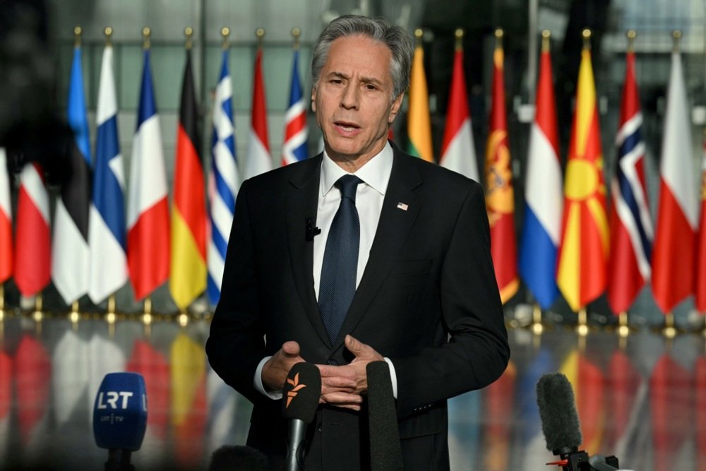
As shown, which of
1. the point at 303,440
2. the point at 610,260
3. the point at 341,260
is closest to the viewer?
the point at 303,440

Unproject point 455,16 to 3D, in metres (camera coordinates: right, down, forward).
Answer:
(1.20, -2.58, 12.54)

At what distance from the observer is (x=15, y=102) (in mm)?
3092

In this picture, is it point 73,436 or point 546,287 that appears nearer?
point 73,436

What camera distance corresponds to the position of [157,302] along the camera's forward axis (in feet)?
42.2

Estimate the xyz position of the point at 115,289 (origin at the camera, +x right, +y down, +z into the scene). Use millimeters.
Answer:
(-2609, 597, 11680)

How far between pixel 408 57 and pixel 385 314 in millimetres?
512

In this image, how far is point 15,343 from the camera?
34.9 ft

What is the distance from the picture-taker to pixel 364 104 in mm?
2043

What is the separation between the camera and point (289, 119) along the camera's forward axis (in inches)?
454

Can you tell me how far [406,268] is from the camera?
2.04m

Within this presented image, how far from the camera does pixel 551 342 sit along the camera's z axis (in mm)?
11219

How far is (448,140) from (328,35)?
9422 mm

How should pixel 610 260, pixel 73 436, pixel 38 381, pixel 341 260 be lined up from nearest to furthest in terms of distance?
pixel 341 260
pixel 73 436
pixel 38 381
pixel 610 260

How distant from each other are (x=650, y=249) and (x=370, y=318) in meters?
9.75

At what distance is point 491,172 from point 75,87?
4653 mm

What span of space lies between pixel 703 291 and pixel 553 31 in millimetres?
3498

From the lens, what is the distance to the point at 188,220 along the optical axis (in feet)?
38.3

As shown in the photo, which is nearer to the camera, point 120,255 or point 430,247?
point 430,247

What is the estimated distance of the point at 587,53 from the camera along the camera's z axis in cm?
1145

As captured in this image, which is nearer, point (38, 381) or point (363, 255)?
point (363, 255)

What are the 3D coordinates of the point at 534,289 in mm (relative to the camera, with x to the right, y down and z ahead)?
(1931, 577, 11297)

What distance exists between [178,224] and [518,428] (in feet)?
18.3
